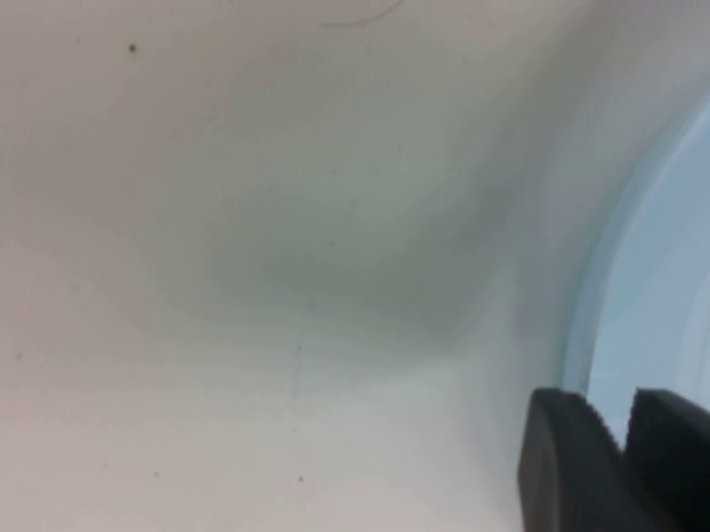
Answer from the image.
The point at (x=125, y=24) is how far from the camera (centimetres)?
It's roughly 10.3 cm from the lens.
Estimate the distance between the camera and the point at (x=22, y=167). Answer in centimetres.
It's roughly 10.2 cm from the lens.
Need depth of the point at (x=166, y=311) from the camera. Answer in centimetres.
Around 10.9 cm.
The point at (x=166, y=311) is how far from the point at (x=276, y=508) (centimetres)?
roughly 4.0 cm
